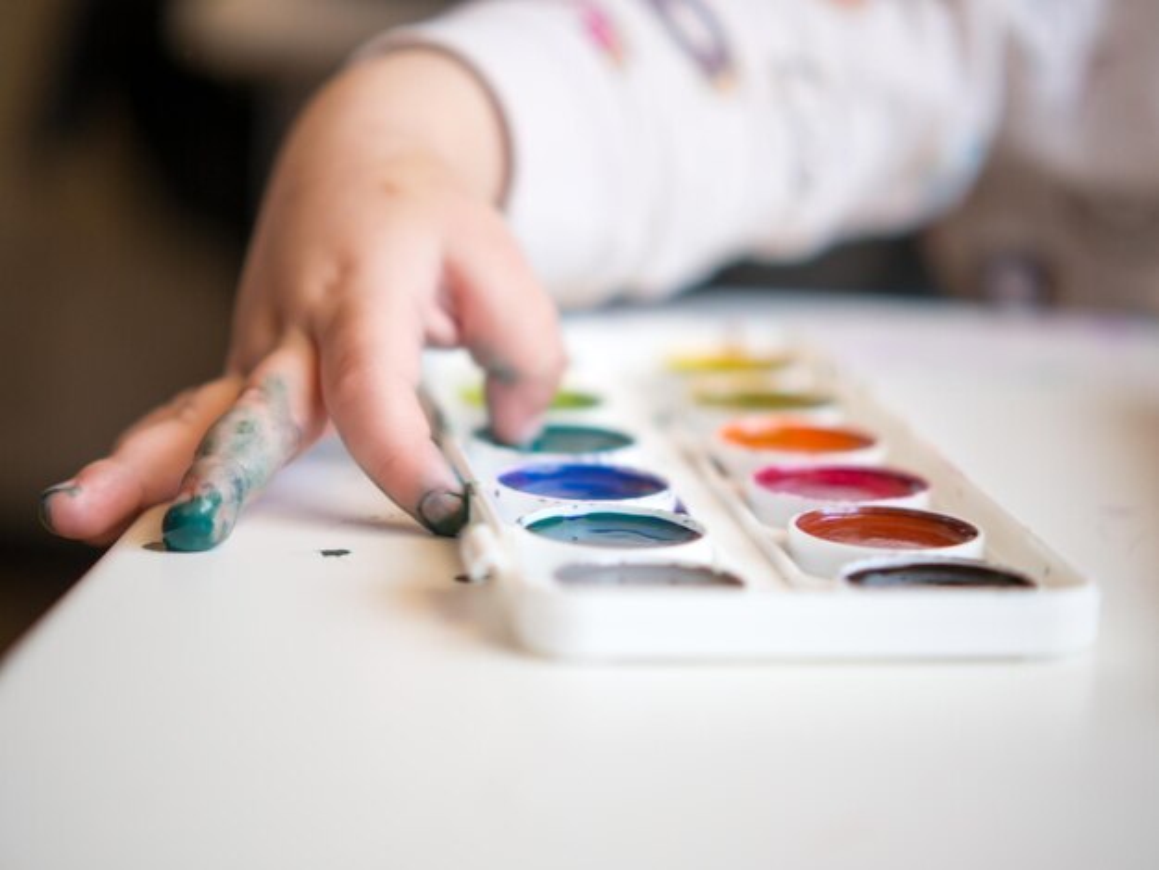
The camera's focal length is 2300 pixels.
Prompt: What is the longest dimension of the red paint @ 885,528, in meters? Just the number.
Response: 0.03

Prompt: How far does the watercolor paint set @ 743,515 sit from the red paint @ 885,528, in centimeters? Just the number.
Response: 2

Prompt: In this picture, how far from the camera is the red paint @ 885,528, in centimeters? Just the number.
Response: 37

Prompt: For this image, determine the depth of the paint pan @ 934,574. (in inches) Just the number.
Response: 13

